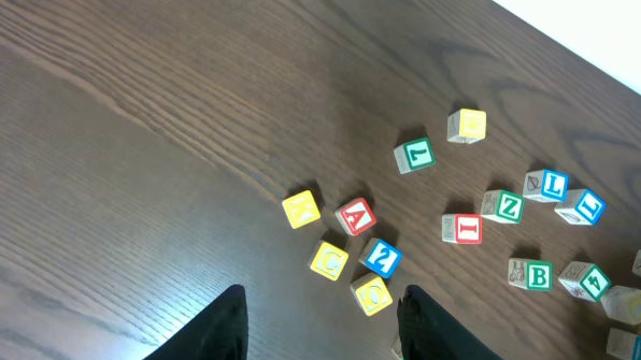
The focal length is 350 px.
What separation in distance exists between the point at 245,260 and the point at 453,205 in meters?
0.239

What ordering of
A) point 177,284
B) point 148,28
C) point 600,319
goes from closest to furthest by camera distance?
point 177,284, point 148,28, point 600,319

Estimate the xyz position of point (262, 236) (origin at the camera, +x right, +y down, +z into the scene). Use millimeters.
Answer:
(-61, 60, 370)

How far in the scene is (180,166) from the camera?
0.367 m

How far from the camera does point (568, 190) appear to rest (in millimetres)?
411

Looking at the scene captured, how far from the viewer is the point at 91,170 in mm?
356

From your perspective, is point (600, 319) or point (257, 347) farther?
point (600, 319)

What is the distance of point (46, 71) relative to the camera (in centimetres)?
36.1

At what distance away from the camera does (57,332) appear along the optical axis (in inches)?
13.27

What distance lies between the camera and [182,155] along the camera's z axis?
1.209 ft

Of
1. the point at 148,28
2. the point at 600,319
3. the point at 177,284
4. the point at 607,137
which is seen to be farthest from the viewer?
the point at 607,137

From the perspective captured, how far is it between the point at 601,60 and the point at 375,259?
38.6 centimetres

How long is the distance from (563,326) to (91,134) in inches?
22.23

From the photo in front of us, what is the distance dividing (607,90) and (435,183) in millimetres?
265

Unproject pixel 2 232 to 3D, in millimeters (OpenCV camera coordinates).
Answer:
(-313, 52, 340)

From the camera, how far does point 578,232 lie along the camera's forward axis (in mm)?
416

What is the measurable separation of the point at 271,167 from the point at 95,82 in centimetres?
20.6

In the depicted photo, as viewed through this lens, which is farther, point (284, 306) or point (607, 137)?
point (607, 137)

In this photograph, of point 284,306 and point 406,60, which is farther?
point 406,60

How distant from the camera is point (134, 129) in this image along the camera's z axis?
36.6 cm

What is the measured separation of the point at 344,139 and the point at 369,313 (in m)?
0.186

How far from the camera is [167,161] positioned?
36.6 cm

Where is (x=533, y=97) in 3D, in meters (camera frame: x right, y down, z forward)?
(0.263, -0.102, 0.427)
